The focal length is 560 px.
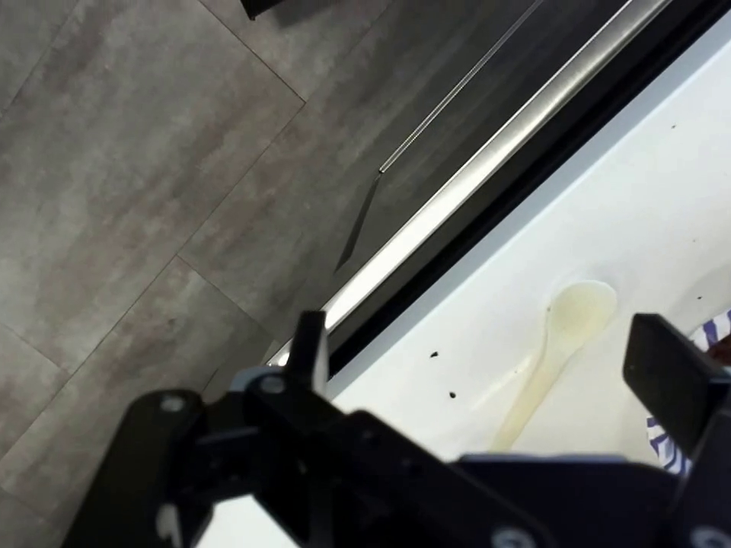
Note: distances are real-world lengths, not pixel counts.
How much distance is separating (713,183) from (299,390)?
0.955 feet

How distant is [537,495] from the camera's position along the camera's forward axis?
0.088 metres

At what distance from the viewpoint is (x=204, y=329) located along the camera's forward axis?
1372 millimetres

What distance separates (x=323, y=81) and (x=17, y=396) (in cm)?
116.0

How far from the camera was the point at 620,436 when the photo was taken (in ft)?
1.208

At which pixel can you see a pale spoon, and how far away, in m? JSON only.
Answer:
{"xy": [576, 312], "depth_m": 0.340}

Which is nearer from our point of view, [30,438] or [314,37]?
[314,37]

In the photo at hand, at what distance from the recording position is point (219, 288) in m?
1.327

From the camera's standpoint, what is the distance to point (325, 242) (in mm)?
1264

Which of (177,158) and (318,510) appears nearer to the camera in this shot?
(318,510)

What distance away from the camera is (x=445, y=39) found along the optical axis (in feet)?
3.579

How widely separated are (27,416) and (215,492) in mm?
1688

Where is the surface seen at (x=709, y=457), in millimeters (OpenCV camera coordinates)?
(54, 29, 88)

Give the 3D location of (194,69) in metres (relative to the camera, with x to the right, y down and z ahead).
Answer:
(-0.350, -0.419, 1.149)

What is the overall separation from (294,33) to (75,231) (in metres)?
0.684

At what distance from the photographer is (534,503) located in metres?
0.086

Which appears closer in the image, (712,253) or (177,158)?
(712,253)

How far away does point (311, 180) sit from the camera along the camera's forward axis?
47.80 inches
